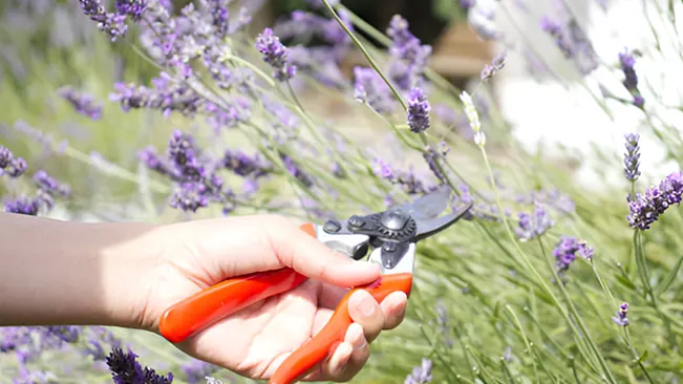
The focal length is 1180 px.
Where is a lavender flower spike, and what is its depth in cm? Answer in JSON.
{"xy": [631, 77], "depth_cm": 74.8}
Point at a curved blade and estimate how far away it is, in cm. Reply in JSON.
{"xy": [439, 222], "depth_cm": 70.6}
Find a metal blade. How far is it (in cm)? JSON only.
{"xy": [428, 204], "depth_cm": 74.8}
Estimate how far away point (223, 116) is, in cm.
82.8
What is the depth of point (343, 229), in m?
0.71
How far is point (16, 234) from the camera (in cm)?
67.8
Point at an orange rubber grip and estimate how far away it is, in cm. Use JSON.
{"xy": [226, 299], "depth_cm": 68.7}
